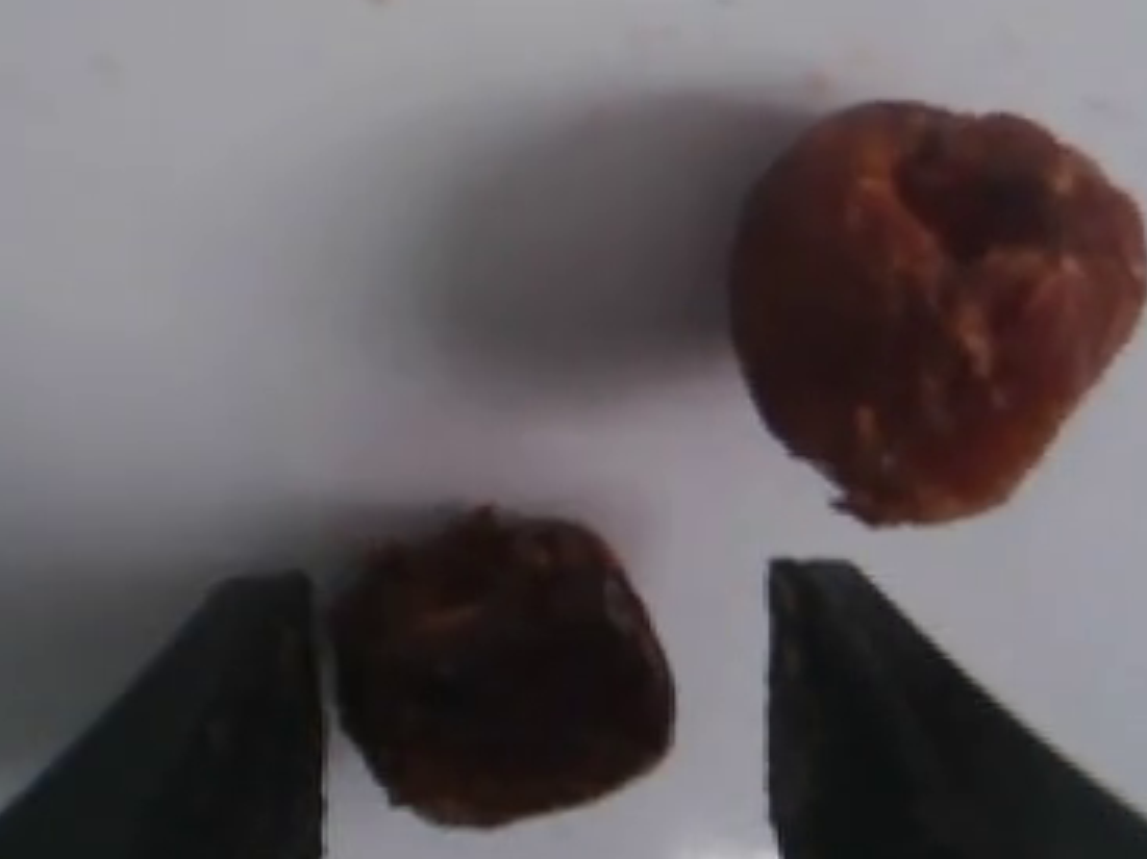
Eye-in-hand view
For a two-finger grasp, how wide is the wrinkled reddish-brown date at <939, 263> in inches? Tell me briefly.
Answer: roughly 1.0 inches
How much distance separates the camera from the wrinkled reddish-brown date at <939, 263> in inches? Tell me briefly.
Answer: The depth is 3.8 inches.
